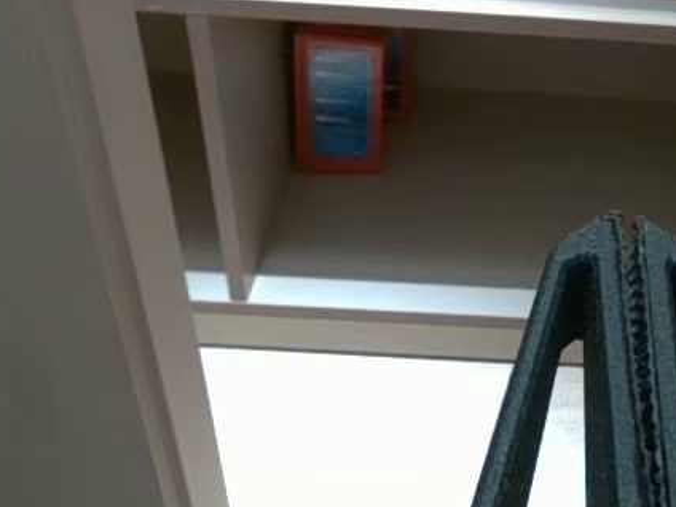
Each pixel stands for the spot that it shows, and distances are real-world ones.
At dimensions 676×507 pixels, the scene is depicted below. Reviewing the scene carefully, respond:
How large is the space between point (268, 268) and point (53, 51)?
69.7cm

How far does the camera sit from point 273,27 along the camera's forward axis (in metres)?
1.221

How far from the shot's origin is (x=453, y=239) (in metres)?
1.222

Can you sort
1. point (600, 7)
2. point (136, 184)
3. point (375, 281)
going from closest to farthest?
1. point (136, 184)
2. point (600, 7)
3. point (375, 281)

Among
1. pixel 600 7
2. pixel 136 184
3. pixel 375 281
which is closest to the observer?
pixel 136 184

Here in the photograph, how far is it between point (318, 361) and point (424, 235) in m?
0.204

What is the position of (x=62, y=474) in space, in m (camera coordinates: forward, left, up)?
(0.746, 0.185, -0.152)

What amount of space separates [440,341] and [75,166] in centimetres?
66.0

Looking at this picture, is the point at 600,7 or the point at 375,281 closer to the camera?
the point at 600,7

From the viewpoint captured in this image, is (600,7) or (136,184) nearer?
(136,184)

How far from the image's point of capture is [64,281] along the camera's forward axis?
61.4 centimetres

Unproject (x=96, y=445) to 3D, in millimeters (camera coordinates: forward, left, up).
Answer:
(704, 154, -126)

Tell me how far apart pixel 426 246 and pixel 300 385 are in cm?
22.6

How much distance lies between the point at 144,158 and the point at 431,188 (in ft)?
2.460

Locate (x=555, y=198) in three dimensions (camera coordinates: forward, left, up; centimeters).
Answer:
(126.8, -27.0, 6.9)

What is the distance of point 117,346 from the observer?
63.0 centimetres

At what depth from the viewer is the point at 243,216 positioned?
44.57 inches

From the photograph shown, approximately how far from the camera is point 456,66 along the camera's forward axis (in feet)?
4.815

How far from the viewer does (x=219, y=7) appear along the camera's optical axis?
0.947 m

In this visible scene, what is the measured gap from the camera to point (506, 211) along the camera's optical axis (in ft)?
4.128

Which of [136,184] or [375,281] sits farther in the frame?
[375,281]

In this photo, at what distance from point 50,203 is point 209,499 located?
0.862 feet

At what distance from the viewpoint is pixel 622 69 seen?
142.4 centimetres
